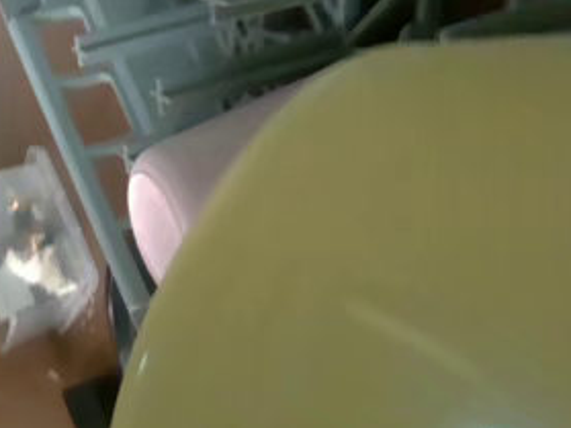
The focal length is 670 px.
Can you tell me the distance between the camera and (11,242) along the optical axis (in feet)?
2.507

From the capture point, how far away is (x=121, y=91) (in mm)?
341

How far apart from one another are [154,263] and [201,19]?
147 millimetres

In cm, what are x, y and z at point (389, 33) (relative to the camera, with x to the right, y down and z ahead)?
(3.5, -6.4, 25.3)

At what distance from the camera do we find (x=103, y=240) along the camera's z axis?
0.313 meters

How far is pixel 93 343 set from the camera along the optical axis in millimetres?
855

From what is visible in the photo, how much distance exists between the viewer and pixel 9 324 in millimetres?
934

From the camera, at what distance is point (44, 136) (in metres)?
0.723

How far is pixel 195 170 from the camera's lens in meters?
0.208

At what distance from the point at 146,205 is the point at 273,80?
72 millimetres

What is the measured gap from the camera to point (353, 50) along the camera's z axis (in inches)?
10.49

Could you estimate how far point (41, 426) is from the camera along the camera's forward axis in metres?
1.136

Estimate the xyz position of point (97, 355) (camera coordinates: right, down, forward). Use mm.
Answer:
(-251, 189, 854)

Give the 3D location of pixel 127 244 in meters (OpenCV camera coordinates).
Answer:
(-0.077, 0.015, 0.317)
